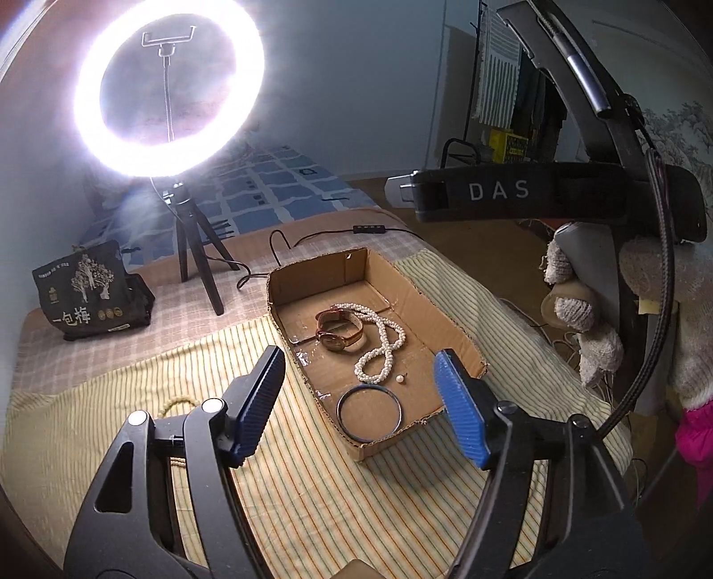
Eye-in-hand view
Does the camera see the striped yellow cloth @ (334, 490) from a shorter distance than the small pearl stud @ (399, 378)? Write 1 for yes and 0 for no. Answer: 1
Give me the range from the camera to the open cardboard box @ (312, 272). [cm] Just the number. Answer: 40.0
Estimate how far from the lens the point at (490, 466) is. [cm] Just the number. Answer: 6.2
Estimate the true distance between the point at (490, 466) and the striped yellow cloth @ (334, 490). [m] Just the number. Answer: 0.215
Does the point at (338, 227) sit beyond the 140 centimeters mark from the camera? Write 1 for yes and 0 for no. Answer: 0
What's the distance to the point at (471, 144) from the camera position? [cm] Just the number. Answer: 157.1
